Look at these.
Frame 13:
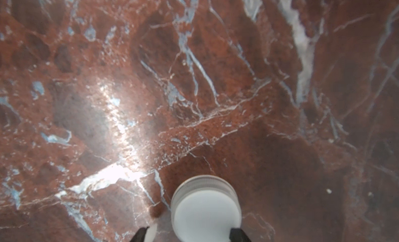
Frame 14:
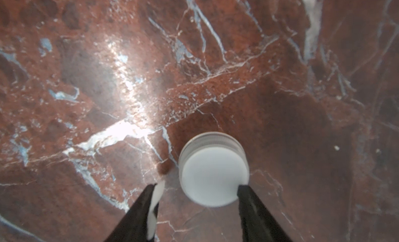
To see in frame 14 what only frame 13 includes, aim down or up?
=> up
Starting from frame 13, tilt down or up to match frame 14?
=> down
